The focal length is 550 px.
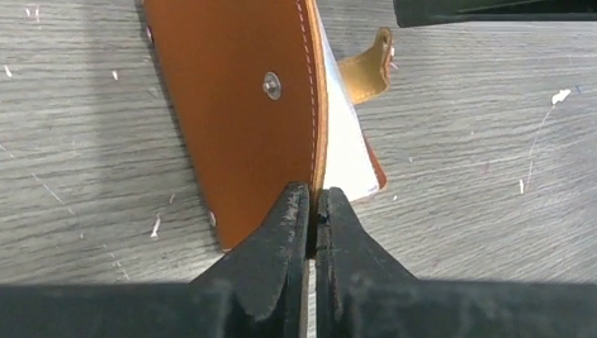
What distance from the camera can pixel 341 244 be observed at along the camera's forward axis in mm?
101

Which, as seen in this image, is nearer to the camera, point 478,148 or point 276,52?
point 276,52

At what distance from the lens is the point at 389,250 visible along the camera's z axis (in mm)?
266

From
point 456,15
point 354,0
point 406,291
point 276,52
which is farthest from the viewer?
point 354,0

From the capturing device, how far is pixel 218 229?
0.669 ft

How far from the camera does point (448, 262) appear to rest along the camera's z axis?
0.947 feet

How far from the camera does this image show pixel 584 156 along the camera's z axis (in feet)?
1.269

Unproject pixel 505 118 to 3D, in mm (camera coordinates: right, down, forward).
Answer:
(130, -32, 337)

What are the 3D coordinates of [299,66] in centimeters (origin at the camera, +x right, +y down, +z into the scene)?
(0.1, -2.9, 15.1)

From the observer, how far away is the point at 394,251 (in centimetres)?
26.8

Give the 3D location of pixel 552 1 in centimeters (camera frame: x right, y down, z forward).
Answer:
(9.4, -6.2, 19.4)

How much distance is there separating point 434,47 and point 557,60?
0.135 m

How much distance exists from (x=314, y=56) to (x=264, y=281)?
7.9 centimetres

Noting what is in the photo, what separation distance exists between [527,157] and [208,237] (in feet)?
0.741

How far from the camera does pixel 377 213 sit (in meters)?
0.264

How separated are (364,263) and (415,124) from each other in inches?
8.13

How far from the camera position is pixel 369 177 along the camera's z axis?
0.730 ft

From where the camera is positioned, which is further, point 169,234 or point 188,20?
point 169,234

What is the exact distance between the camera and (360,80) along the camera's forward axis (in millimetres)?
240

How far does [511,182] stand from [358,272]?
0.271 meters

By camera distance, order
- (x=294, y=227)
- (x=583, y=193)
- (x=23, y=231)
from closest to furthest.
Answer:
1. (x=294, y=227)
2. (x=23, y=231)
3. (x=583, y=193)

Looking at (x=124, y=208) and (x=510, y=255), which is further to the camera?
(x=510, y=255)
